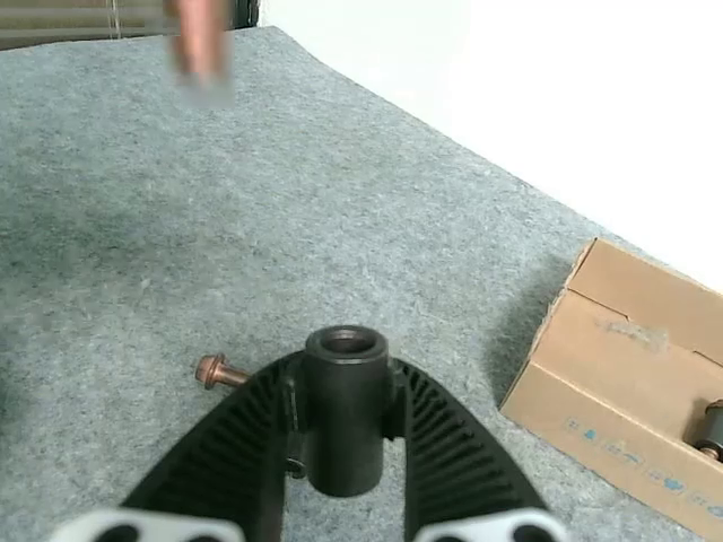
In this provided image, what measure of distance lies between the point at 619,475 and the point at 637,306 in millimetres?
152

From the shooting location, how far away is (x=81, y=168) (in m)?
0.403

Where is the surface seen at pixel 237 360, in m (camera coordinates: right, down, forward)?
(-0.081, 0.052, 0.297)

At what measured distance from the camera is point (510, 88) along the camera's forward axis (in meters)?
0.520

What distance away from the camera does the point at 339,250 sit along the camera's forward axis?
1.288ft

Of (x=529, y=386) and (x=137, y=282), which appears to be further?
(x=137, y=282)

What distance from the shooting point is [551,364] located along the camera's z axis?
0.339 metres

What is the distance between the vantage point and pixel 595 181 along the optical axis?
0.495 metres

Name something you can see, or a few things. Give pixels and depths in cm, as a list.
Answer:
- sleeve [345,408]: 11.3 cm

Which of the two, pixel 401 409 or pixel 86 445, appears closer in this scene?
pixel 401 409

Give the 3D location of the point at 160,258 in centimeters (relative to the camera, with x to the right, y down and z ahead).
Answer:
(-14.7, -0.9, 34.8)

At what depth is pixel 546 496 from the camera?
26.7 cm

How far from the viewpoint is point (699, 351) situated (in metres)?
0.374

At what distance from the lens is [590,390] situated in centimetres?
32.9

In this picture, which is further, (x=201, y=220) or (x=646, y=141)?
(x=646, y=141)

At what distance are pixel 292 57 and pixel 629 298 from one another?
1.744ft

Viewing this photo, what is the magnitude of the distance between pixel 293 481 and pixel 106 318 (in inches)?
5.88

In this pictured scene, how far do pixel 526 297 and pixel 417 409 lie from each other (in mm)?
303
